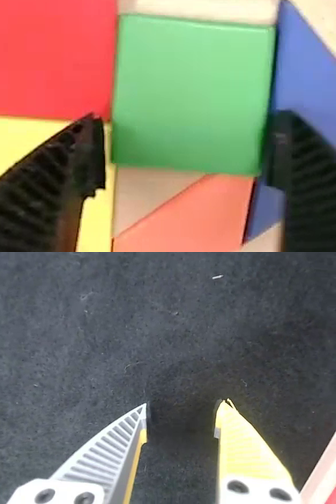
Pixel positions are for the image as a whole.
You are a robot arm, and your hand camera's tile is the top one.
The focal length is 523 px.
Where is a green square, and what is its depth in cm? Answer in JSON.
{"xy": [190, 95], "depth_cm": 12.9}
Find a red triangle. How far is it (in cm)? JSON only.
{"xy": [6, 13], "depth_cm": 12.3}
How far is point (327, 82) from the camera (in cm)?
13.1
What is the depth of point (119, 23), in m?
0.123
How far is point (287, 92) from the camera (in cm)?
13.2
